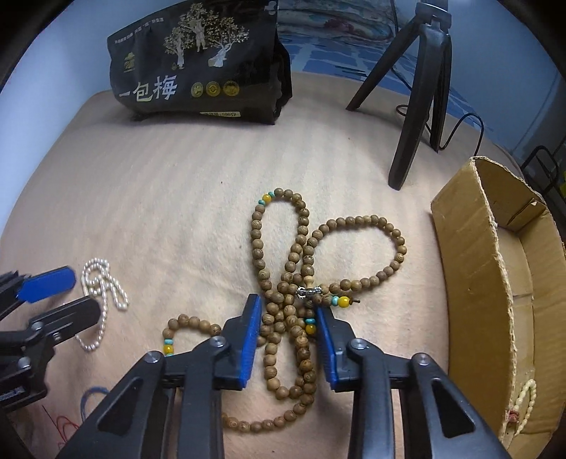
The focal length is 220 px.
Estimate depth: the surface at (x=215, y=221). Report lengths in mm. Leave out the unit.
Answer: 141
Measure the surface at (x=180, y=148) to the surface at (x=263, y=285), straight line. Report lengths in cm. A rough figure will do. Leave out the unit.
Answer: 16
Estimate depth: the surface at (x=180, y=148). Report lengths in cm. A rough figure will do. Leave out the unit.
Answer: 18
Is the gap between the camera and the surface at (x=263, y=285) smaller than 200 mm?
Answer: Yes
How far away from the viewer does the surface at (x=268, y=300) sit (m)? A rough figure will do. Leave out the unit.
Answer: 0.12
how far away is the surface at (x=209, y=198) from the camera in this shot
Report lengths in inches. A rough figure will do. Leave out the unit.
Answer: 6
